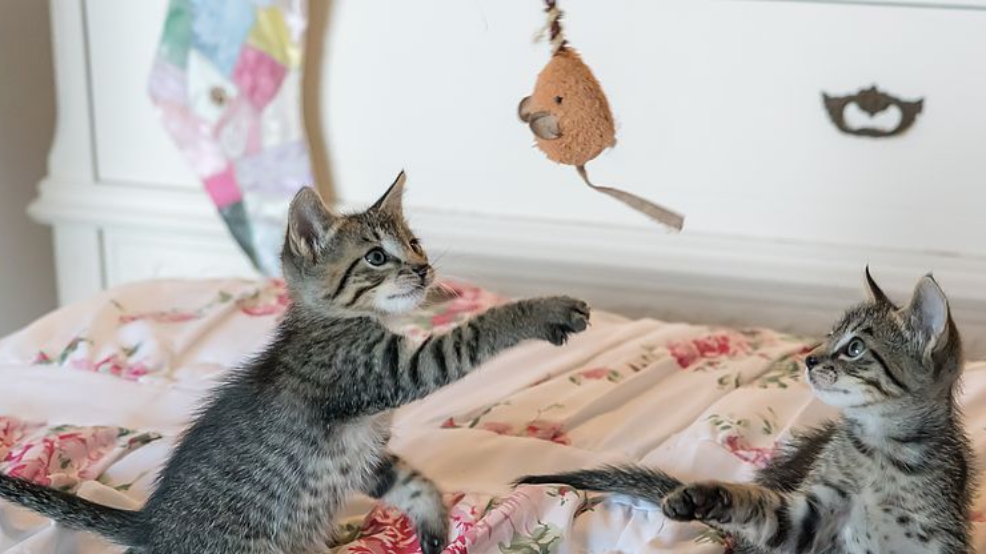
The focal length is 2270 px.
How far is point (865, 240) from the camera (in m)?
2.031
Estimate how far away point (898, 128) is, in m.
1.983
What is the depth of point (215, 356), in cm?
182.1
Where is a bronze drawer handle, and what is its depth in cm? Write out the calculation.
Location: (872, 108)
Edge pixels: (824, 105), (918, 113)
Apparent size = sqrt((918 - 824)^2 + (113 - 105)^2) = 94 px
Actual size: about 8.3 cm
Distance from the camera = focal length * actual size / apparent size = 2270 * 8.3 / 94 = 200.4 cm
